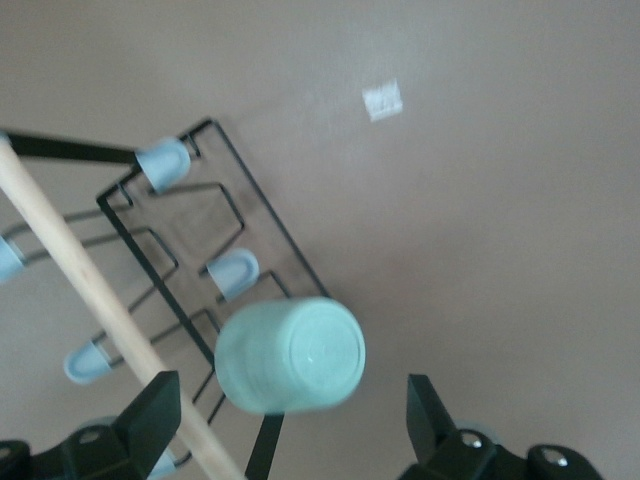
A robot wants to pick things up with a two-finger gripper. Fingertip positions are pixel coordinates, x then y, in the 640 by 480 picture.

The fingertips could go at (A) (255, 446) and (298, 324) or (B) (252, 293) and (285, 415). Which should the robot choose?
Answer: B

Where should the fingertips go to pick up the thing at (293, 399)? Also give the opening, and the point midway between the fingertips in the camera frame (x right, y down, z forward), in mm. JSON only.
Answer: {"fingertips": [[252, 293], [316, 412]], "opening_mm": 87, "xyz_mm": [-23, 70, 239]}

